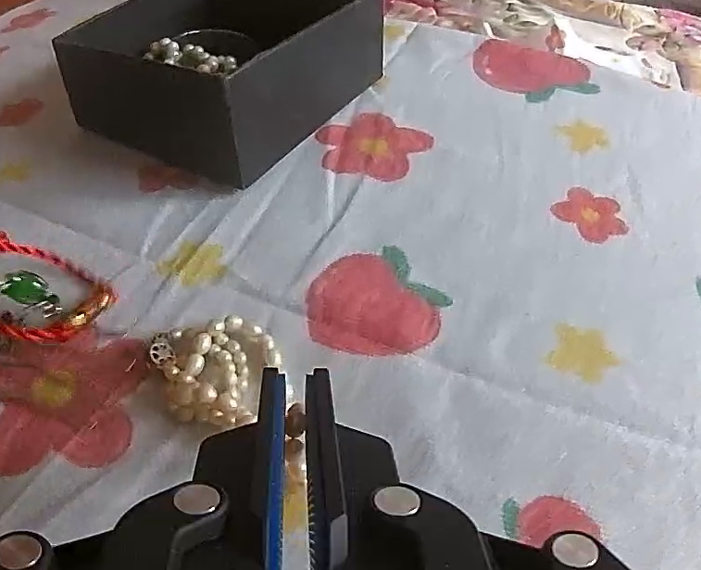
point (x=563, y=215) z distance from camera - 23.5cm
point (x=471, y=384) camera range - 18.0cm
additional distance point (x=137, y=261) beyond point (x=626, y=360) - 3.2cm
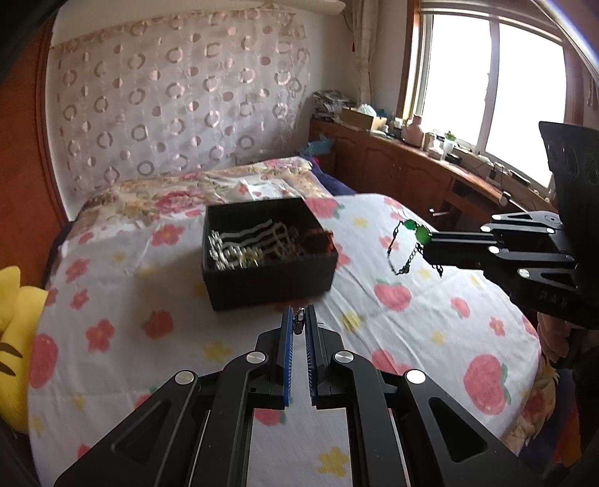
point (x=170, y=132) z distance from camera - 147.2cm
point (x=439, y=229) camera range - 100.5cm
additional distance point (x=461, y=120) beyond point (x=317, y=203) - 79.9cm
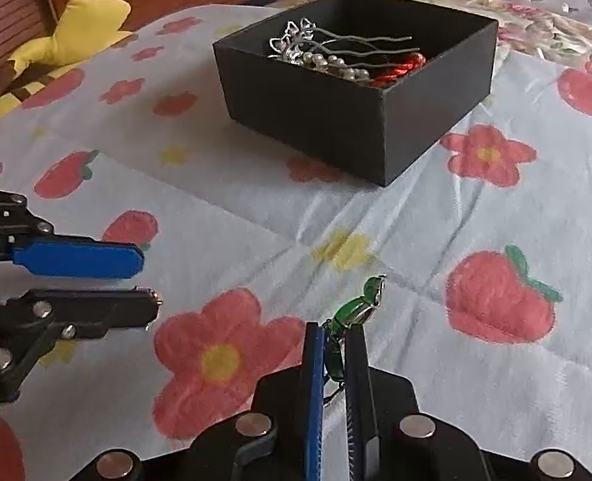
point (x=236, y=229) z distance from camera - 21.7cm
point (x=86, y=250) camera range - 17.9cm
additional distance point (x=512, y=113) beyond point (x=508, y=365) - 10.7cm
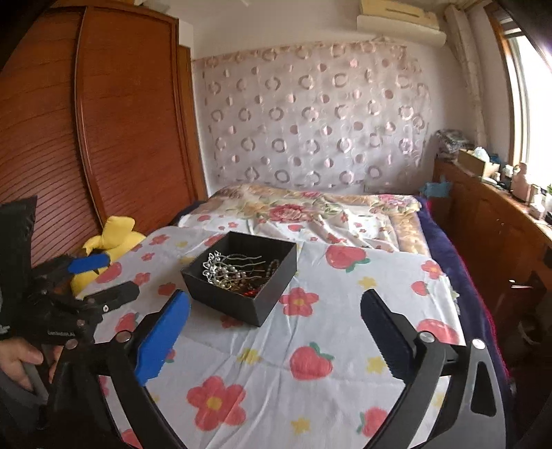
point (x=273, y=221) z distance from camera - 109.0cm
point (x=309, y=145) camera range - 192.9cm
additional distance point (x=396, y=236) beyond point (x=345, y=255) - 49.4cm
